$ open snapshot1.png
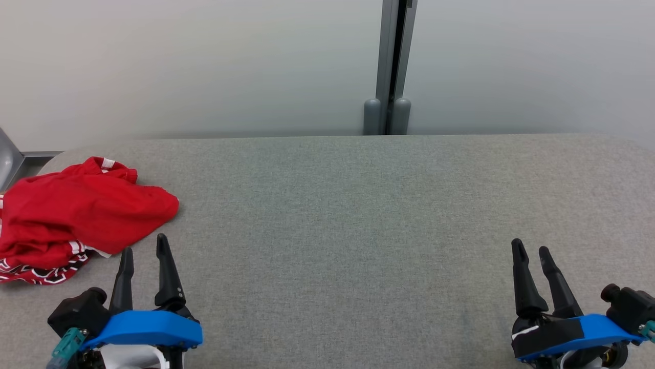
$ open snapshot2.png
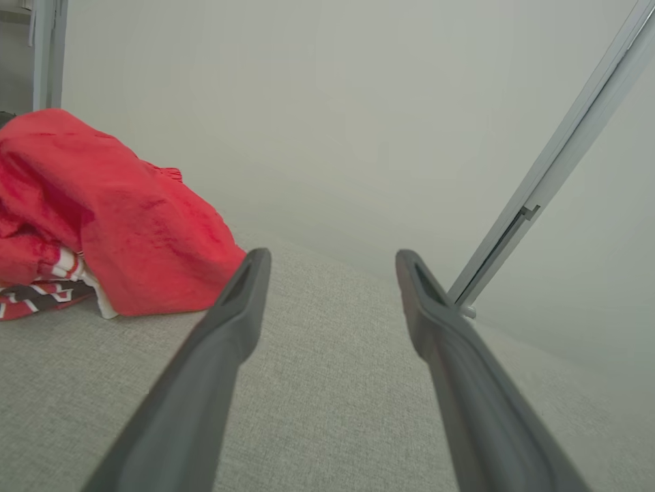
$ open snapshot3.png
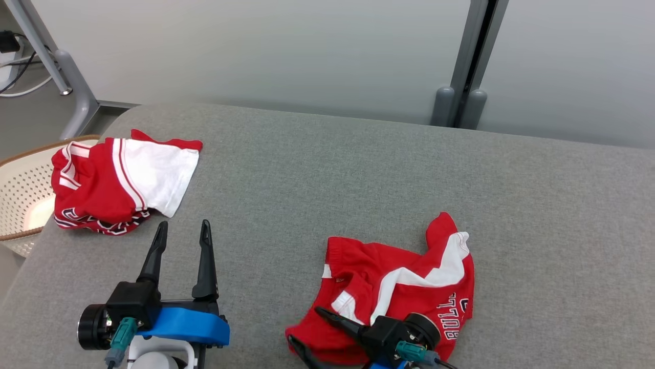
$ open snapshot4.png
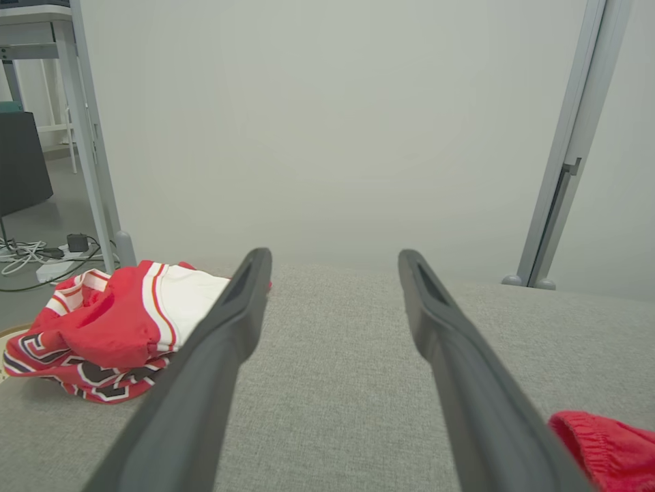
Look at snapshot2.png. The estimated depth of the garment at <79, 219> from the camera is 22.4 centimeters.
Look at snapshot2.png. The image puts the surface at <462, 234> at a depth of 69.0 centimeters.
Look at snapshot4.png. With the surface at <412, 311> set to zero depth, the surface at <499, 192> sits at 56.5 centimeters.
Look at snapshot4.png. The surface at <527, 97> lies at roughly 57.7 centimeters from the camera.
